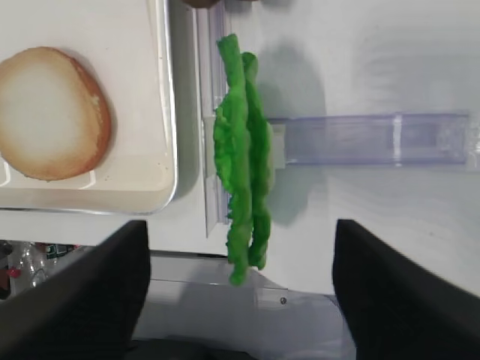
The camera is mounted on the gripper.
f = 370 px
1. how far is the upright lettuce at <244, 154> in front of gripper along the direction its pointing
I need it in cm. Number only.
2.5
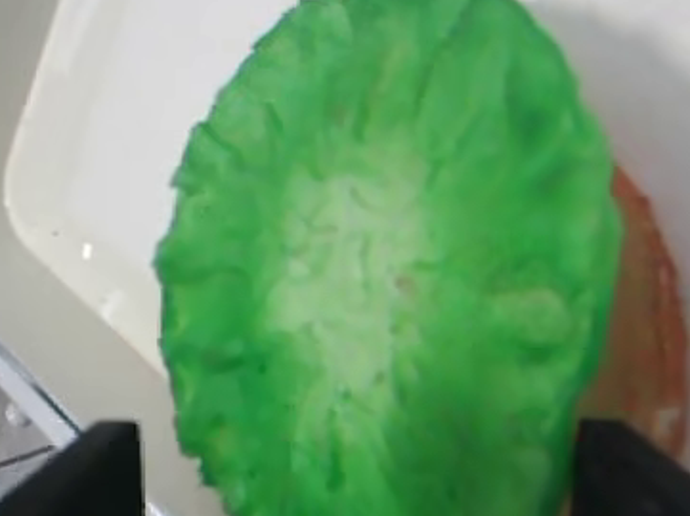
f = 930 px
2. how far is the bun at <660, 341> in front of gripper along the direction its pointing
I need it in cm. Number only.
3.9
